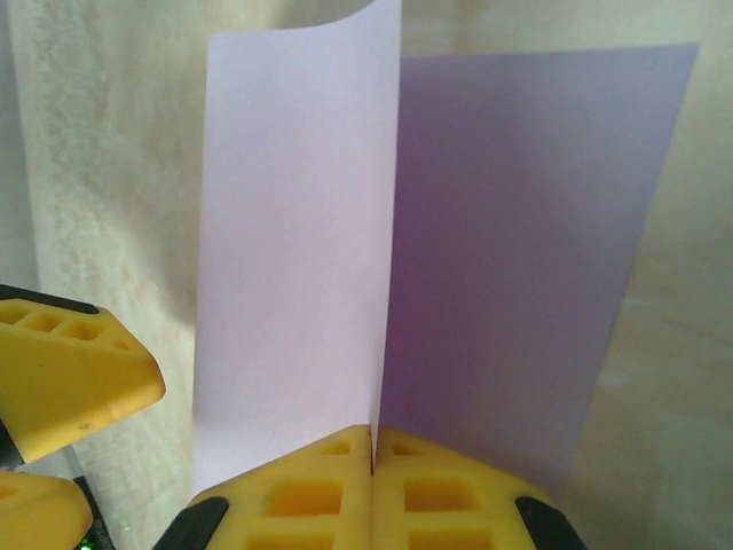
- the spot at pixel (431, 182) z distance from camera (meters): 0.089
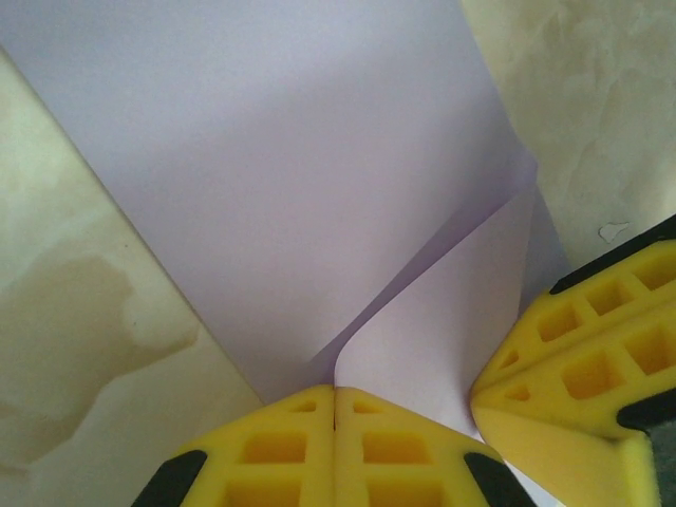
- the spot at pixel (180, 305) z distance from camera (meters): 0.081
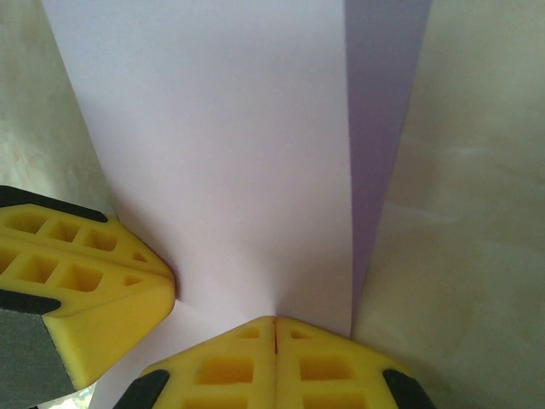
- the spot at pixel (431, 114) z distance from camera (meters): 0.059
